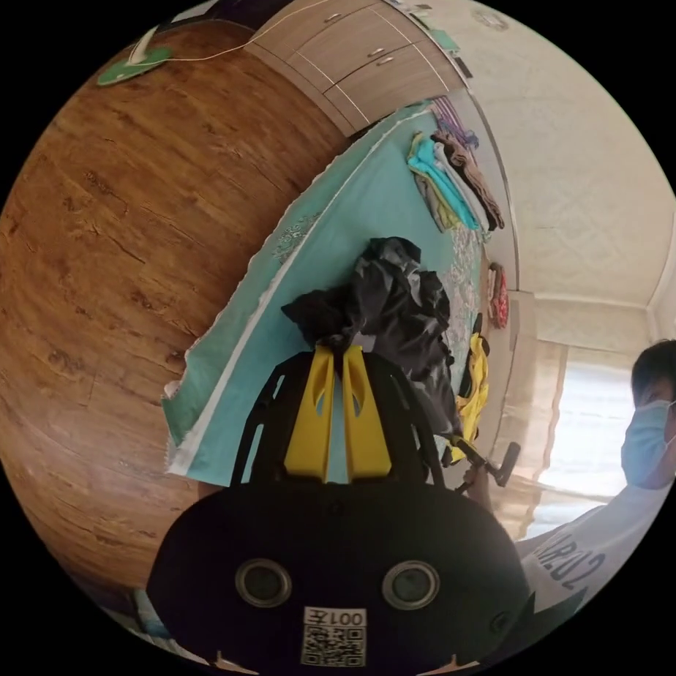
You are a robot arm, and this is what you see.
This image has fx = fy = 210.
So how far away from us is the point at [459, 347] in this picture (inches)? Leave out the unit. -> 33.4
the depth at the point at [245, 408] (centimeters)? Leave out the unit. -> 19.2
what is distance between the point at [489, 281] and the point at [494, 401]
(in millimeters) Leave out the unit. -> 1308
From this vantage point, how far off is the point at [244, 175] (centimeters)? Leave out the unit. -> 66.0
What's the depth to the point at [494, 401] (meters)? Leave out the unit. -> 1.764
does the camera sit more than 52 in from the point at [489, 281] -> yes
